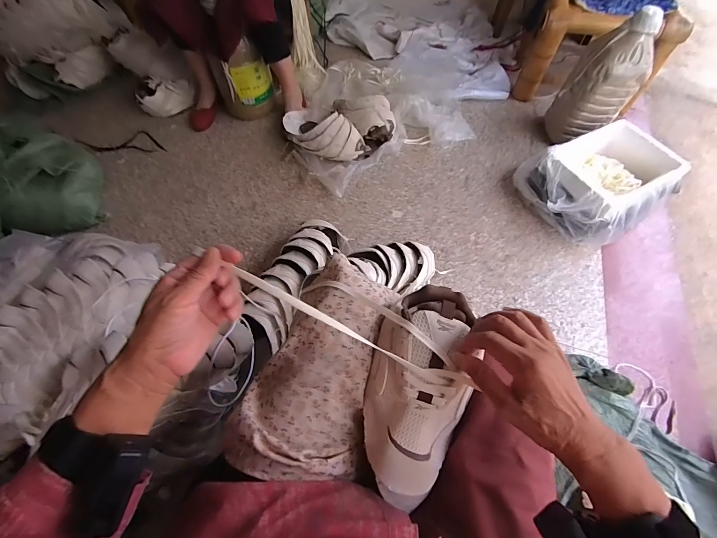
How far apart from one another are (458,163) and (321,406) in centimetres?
103.9

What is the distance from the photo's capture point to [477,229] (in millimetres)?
1005

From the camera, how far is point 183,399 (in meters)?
0.54

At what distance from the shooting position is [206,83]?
1171 mm

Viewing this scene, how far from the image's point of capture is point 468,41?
1.48 metres

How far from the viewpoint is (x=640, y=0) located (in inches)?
45.42

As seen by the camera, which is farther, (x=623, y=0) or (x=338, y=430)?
(x=623, y=0)

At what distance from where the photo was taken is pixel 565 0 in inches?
44.89

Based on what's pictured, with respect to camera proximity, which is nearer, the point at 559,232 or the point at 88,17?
the point at 559,232

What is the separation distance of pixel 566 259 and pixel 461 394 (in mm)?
806

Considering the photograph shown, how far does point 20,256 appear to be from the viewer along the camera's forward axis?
732 mm

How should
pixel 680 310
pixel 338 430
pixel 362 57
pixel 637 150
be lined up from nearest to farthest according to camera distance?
pixel 338 430
pixel 680 310
pixel 637 150
pixel 362 57

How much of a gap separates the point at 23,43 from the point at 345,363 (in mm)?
1566

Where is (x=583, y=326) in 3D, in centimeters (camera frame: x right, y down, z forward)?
(59.5, 15.1, 85.2)

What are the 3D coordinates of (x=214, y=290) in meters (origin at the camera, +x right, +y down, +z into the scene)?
(-0.147, 0.022, 0.330)

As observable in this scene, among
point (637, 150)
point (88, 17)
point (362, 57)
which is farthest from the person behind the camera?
point (362, 57)

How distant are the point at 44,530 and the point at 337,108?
126.0cm

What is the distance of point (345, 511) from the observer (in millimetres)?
299

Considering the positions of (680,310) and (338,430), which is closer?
(338,430)

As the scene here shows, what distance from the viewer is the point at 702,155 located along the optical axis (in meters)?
1.26

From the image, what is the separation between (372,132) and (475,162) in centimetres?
38.7

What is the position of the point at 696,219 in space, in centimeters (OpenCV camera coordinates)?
(115.5, -16.9, 109.5)

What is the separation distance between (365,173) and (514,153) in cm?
57.2
